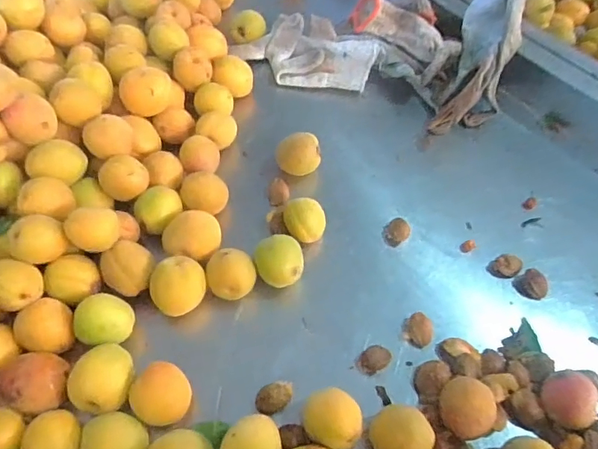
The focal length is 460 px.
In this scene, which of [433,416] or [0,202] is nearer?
[433,416]

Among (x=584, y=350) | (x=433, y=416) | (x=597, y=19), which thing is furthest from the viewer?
(x=597, y=19)

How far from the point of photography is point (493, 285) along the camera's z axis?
0.41m

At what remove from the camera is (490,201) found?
452mm

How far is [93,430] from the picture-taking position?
28.8 cm

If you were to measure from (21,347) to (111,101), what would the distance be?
23.6 cm

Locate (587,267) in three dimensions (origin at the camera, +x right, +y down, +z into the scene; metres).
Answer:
(0.260, 0.039, 0.417)

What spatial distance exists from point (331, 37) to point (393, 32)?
7.7cm

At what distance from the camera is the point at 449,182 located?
0.46 m

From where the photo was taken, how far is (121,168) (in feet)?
1.24

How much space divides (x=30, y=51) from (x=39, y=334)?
0.29 m

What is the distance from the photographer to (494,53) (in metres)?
0.50

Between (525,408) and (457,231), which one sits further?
(457,231)

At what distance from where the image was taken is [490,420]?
0.32 meters

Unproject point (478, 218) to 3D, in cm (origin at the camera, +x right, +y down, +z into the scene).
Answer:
(17.2, -0.6, 44.0)

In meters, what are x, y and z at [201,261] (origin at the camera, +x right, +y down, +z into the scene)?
(-0.080, 0.030, 0.372)

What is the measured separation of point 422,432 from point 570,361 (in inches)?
7.81

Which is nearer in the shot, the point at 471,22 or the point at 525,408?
the point at 525,408

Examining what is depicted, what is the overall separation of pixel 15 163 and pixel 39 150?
2.7 cm

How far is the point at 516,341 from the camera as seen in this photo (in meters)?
0.37

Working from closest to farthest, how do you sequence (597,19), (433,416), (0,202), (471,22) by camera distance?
(433,416), (0,202), (471,22), (597,19)

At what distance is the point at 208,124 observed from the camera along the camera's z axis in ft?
1.49

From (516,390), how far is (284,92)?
0.39 m
